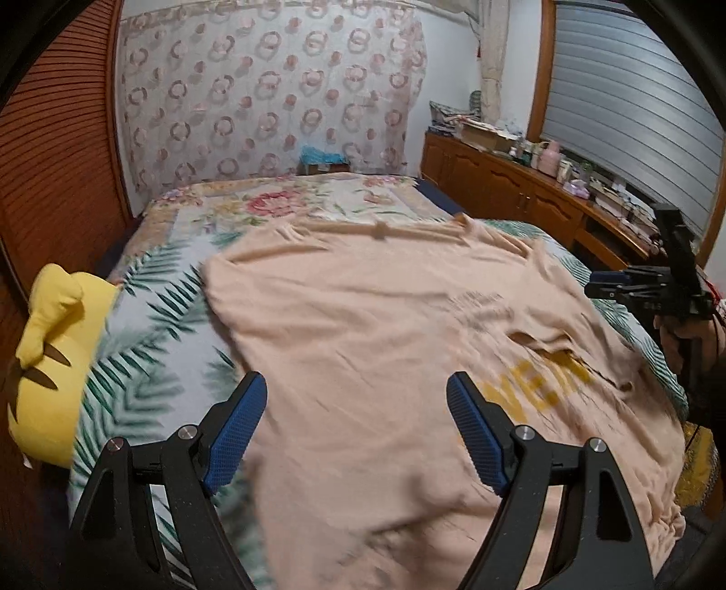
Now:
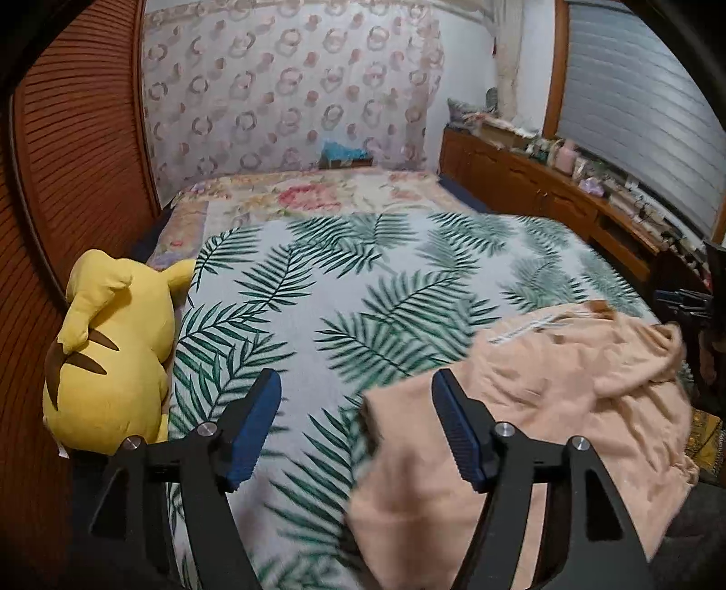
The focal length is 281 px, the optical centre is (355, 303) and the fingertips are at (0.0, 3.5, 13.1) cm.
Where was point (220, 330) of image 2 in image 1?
[124, 358]
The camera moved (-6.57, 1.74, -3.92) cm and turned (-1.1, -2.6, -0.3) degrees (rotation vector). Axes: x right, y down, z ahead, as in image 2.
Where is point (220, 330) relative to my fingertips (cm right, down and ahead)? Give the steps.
Same point in image 1: (124, 358)
Lens distortion: too large to triangulate
Depth by eye ≈ 21.2 cm
Right of the camera ≈ -11.2 cm
Down from the camera ≈ 2.2 cm
Offset = (right, down, depth) - fingertips = (-11.2, 2.2, 21.2) - (0.0, 3.5, 13.1) = (-11.2, -1.3, 8.1) cm
Would closing now pinch that exact spot? no
